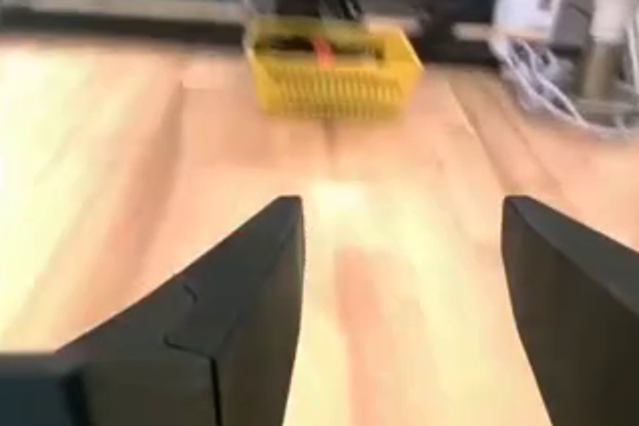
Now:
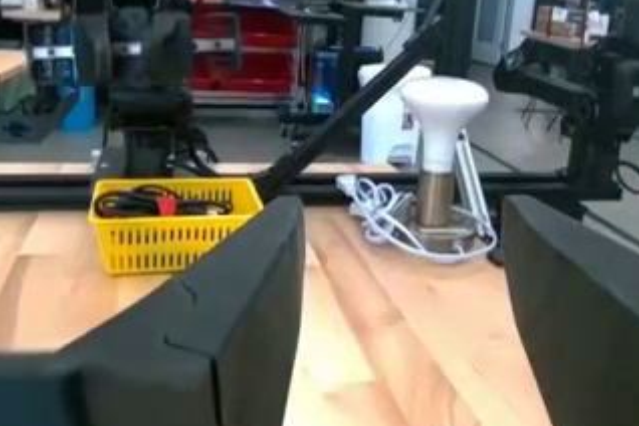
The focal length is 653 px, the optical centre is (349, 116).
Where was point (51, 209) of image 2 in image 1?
[209, 49]
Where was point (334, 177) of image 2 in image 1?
[486, 39]
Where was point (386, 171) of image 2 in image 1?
[539, 41]
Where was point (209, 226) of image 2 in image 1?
[364, 77]
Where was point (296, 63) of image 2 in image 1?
out of view
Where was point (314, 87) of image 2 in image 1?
out of view
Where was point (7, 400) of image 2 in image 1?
on the gripper
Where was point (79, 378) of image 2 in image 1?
on the gripper
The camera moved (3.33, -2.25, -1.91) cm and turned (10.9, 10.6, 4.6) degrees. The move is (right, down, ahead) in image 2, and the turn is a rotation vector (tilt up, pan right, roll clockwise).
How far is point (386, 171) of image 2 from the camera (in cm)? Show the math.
Match in image 1: (539, 41)
Lens distortion: small
With the camera's turn undone = (539, 41) rotated by (-10.9, -10.6, -4.6) degrees = (411, 157)
Disparity in x = 411 - 386 = 25 px
Pixels from centre = 411 - 349 = 62 px
Depth = (focal length · move right - pixels from centre · move ahead) / disparity = (653 · 3.33 - 62 · (-1.91)) / 25 = (2174.49 - (-118.42)) / 25 = 2292.91 / 25 = 91.7 cm
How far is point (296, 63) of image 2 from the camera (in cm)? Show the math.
Match in image 1: out of view, so can't triangulate
Estimated depth ≈ 431.1 cm
